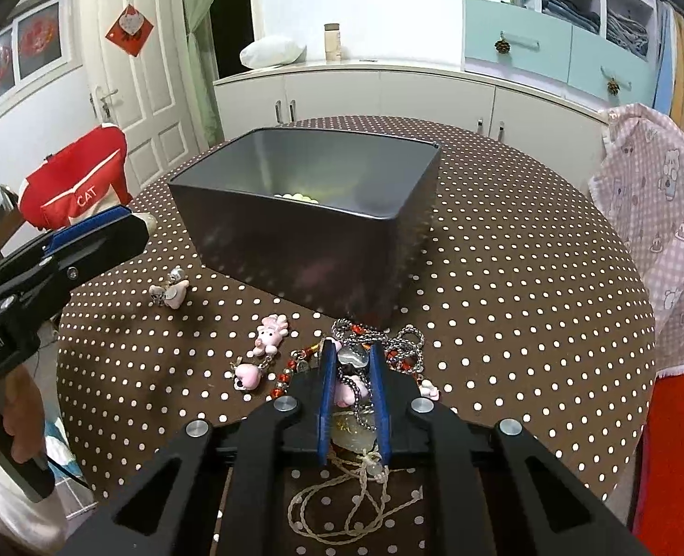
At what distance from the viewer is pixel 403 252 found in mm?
127

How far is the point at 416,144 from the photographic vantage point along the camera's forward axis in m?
0.155

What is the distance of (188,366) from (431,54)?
4.629ft

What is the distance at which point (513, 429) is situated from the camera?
6.0 cm

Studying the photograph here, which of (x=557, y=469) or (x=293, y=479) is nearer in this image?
(x=557, y=469)

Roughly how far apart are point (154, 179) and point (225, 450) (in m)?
2.108

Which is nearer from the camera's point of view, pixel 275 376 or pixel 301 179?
pixel 275 376

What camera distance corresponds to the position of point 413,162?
16.4 centimetres

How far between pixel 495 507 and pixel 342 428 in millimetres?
67

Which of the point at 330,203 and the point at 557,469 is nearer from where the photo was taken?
the point at 557,469

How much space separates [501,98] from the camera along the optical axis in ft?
2.121

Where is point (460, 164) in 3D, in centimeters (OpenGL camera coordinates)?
(13.0, 12.6, -28.3)

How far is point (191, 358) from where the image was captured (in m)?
0.138

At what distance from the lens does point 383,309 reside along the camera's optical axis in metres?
0.133

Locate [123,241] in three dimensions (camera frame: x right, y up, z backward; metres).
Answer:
(-0.091, 0.015, -0.094)

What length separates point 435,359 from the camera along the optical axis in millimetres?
130

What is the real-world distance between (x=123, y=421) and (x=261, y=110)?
3.964 feet
